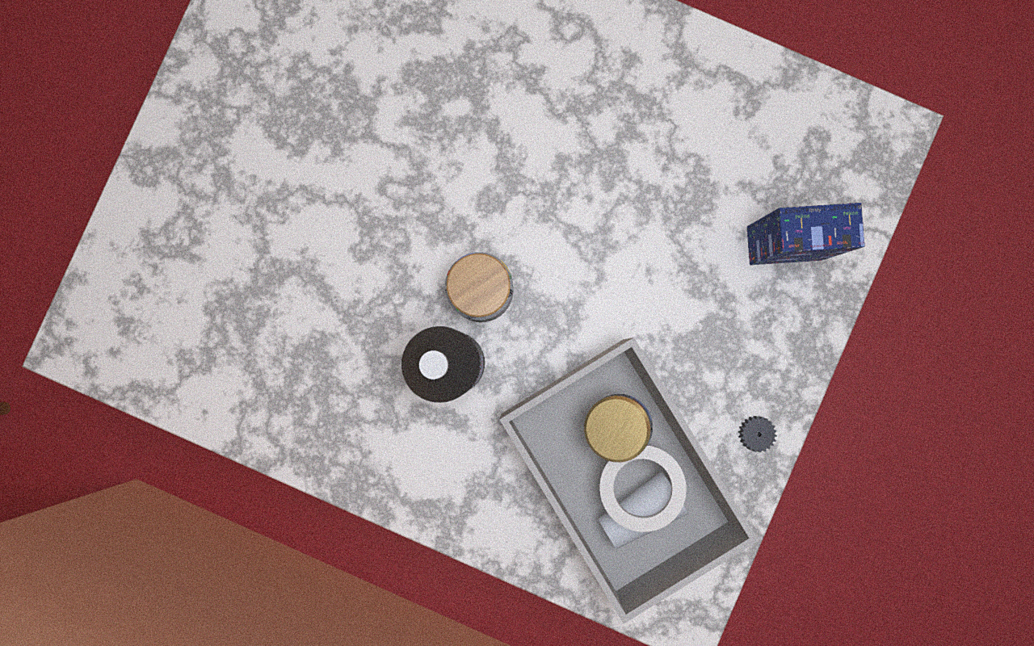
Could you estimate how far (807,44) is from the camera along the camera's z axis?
6.570 ft

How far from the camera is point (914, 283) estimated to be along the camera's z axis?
78.08 inches

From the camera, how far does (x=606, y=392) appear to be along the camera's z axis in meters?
1.28

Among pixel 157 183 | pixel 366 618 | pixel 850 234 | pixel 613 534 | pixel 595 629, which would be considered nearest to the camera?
pixel 850 234

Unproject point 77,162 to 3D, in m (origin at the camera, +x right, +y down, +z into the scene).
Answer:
(-0.952, -0.348, 1.994)

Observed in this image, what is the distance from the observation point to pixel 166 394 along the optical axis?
1286 millimetres

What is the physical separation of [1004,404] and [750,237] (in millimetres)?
1047

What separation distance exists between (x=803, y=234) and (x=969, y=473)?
44.34 inches

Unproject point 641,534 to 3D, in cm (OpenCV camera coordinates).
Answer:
(16.6, 28.1, 122.4)

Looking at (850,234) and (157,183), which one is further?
(157,183)

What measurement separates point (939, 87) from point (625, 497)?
4.252 ft

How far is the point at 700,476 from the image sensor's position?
1.27 metres

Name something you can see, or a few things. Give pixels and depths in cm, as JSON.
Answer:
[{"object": "jar", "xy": [479, 287], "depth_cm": 118.7}, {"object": "can", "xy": [618, 428], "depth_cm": 116.4}]

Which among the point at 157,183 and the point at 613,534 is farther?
the point at 157,183

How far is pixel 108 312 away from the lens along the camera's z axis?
1.29m

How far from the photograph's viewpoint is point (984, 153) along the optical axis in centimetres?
199.4

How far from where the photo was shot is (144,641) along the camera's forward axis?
50.00 inches

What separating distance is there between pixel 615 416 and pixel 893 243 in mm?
1112
